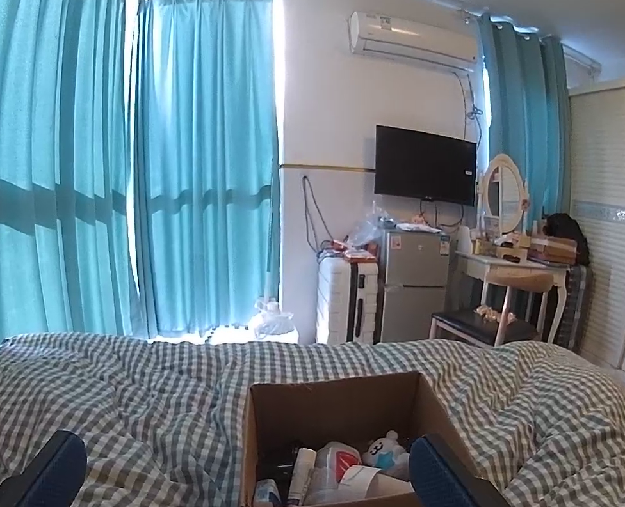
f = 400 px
Prompt: Where along the depth axis is the red label at 345,464, counting from the camera? (Unit: feet)
If it isn't there, say "missing".
Response: approx. 1.2 feet

Prompt: Does the white tube at 301,474 sit beyond the 0.5 feet mark from the camera? Answer yes or no. If it isn't there, say "missing".
Response: yes

Prompt: Estimate the distance from the camera to the small fridge at 412,281. (Unit: feet)
If it isn't there, say "missing".
Response: approx. 7.1 feet

